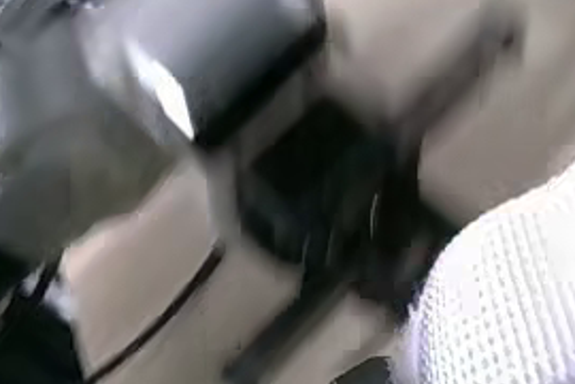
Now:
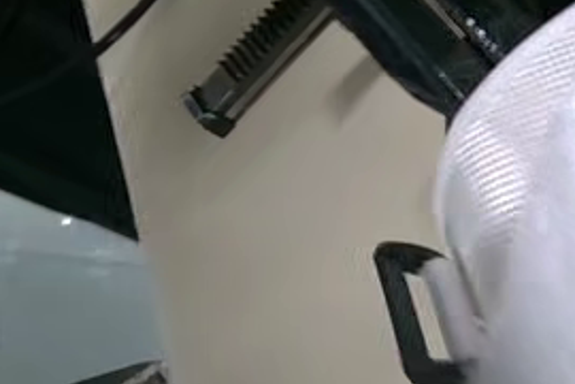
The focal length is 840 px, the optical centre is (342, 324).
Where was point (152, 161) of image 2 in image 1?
out of view
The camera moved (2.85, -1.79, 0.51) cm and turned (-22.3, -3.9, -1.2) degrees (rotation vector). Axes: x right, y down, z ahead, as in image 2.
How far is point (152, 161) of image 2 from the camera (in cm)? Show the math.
Match in image 1: out of view, so can't triangulate
Depth: about 32.4 cm
